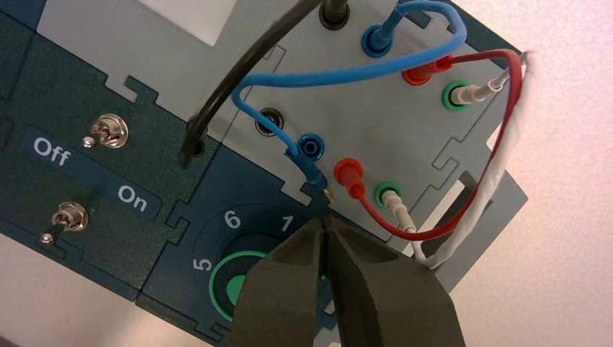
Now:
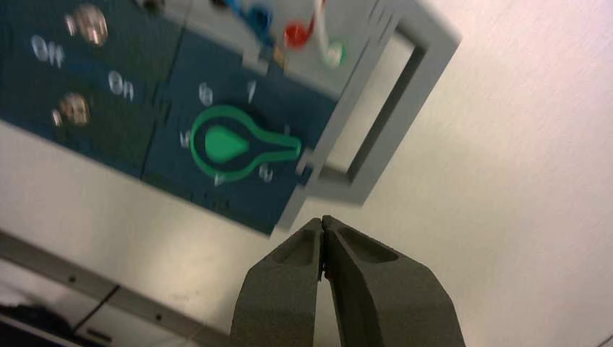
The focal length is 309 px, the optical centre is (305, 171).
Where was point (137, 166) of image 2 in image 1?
[134, 288]
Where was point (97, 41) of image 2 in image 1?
[113, 149]
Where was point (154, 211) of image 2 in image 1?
hidden
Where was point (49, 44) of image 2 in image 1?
[55, 148]
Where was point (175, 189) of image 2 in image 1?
[176, 317]
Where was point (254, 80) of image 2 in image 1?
[289, 215]
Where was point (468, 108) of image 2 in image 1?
hidden
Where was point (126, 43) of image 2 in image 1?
[147, 156]
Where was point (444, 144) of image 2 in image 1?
hidden
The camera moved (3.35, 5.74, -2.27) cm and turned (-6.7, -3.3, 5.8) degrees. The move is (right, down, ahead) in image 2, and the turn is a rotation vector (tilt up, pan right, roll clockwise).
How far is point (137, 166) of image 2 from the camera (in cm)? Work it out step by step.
Same point in image 1: (134, 288)
Lens distortion: small
Corrected for the turn = (134, 288) rotated by (6.7, 3.3, -5.8) degrees = (172, 260)
Parallax in y = 260 - 166 = 94 px
Pixels from centre = 260 - 171 = 89 px
Depth = (focal length × move down - pixels from centre × move ahead) / parallax = (309 × 5.74 - 89 × (-2.27)) / 94 = (1773.66 - (-202.03)) / 94 = 1975.69 / 94 = 21.0 cm
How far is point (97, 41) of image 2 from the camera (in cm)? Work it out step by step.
Same point in image 1: (113, 149)
Lens distortion: small
Corrected for the turn = (113, 149) rotated by (6.7, 3.3, -5.8) degrees = (132, 132)
Parallax in y = 132 - 41 = 91 px
Pixels from centre = 132 - 171 = -39 px
Depth = (focal length × move down - pixels from centre × move ahead) / parallax = (309 × 5.74 - (-39) × (-2.27)) / 91 = (1773.66 - 88.53) / 91 = 1685.13 / 91 = 18.5 cm
